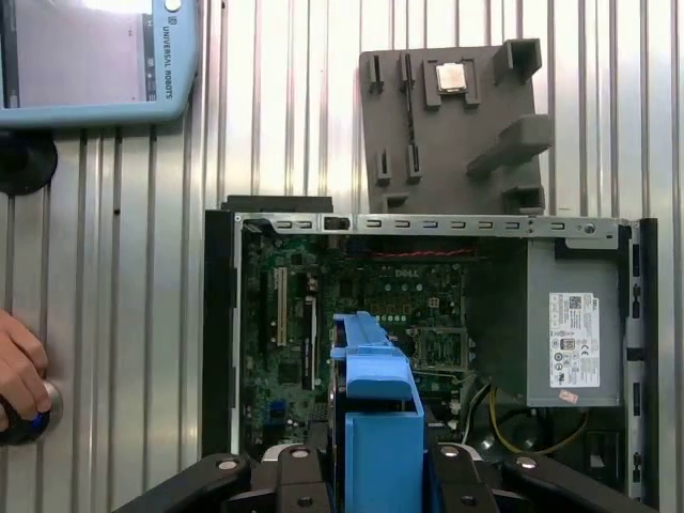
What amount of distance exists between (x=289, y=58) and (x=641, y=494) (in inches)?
21.78

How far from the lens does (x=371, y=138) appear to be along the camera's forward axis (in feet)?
1.641

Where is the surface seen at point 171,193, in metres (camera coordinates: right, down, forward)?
(-0.197, -0.079, 0.495)

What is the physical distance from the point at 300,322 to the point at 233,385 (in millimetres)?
160

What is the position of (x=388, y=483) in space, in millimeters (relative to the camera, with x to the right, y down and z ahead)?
(13, 60, 113)

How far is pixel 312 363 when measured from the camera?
0.407 metres

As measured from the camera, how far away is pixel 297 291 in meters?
0.473

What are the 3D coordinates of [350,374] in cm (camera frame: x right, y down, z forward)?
(0.3, 3.3, 12.2)

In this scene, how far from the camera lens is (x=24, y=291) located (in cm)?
48.4

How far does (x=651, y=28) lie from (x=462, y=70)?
260 millimetres

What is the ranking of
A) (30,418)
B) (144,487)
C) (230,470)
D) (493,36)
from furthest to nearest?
(493,36)
(144,487)
(30,418)
(230,470)

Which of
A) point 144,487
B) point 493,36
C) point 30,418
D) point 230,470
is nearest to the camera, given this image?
point 230,470

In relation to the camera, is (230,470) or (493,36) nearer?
(230,470)

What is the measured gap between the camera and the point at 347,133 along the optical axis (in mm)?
506

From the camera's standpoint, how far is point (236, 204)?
348mm

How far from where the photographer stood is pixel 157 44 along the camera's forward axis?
0.460 metres

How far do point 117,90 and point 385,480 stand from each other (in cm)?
50.1

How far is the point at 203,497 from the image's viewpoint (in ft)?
0.318

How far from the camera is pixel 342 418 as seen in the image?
121 mm

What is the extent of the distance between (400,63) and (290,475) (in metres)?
0.486

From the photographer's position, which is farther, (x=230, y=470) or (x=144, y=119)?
(x=144, y=119)

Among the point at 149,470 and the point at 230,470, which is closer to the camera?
the point at 230,470

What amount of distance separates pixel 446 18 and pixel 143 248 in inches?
18.00
